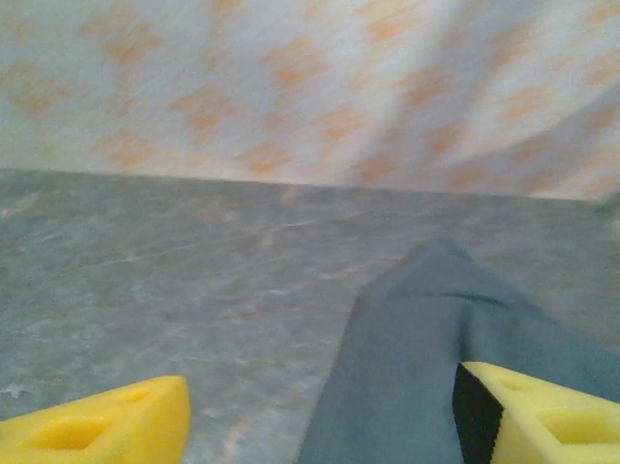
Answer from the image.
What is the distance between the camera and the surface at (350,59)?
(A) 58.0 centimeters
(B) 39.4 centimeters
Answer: B
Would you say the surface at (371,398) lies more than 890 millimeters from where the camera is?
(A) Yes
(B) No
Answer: B
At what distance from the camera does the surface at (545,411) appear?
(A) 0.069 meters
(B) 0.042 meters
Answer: A
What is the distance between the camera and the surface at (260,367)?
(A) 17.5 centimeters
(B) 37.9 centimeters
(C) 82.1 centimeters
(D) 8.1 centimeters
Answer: B
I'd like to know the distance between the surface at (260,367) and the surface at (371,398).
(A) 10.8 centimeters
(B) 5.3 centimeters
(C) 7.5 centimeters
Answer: A
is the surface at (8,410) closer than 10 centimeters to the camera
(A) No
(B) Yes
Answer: A
